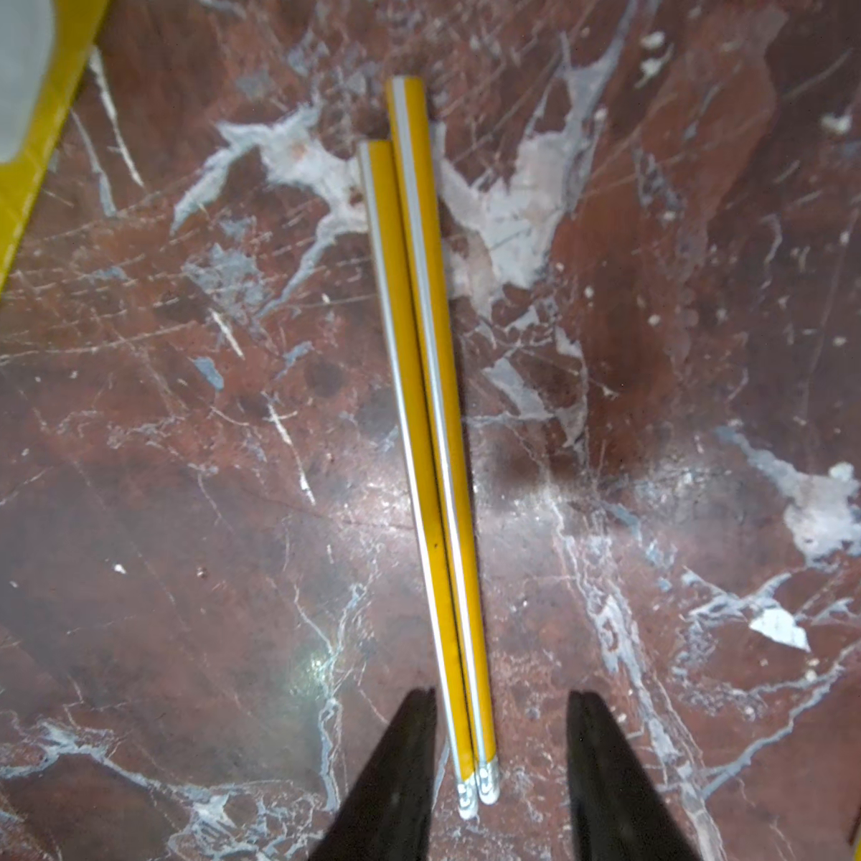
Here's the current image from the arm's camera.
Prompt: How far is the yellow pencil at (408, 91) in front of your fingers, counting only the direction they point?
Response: 1.7in.

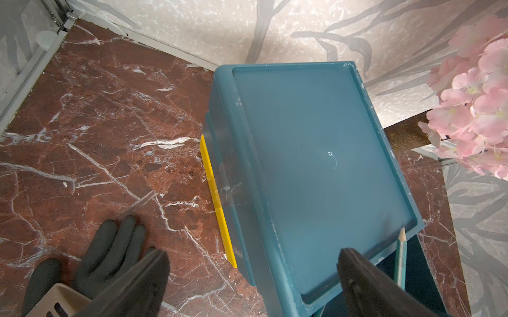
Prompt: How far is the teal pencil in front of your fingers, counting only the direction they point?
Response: 2.2in.

